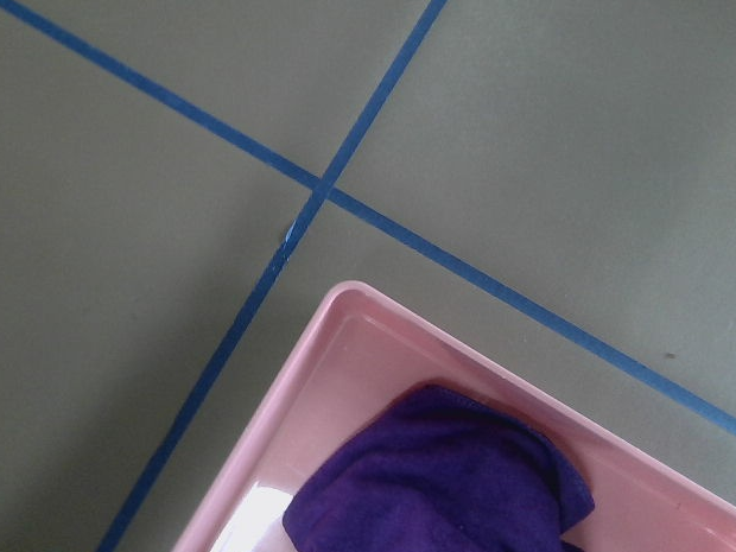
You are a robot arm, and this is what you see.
The spot at pixel [571, 441] is at a depth of 35.2 cm.
Relative to the camera, the spot at pixel [131, 101] sits at a depth of 37.9 cm.
From the lens, the spot at pixel [255, 81] is about 38.2 cm away.
The spot at pixel [319, 140] is at a depth of 37.9 cm.
The spot at pixel [318, 145] is at a depth of 37.9 cm.
The distance separating the spot at pixel [255, 81] and the spot at pixel [319, 140] is roughly 6.2 cm.
Looking through the camera, the spot at pixel [568, 273] is about 37.3 cm away.
